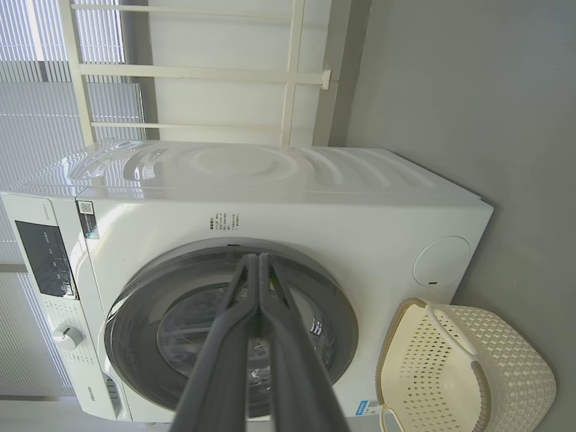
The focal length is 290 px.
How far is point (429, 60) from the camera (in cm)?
67.4
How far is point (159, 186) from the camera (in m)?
0.469
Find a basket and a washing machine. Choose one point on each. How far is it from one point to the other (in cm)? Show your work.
Basket: pixel (498, 390), depth ≈ 33.2 cm
Washing machine: pixel (141, 216), depth ≈ 44.3 cm
Difference in the image plane ≈ 49.8 cm
Depth difference = 44.3 − 33.2 = 11.1 cm
Distance = √(difference in the image plane² + depth difference²) = √(49.8² + 11.1²) = 51.0 cm
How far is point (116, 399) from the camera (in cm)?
60.2
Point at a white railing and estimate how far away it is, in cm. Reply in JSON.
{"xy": [290, 77], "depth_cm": 111.3}
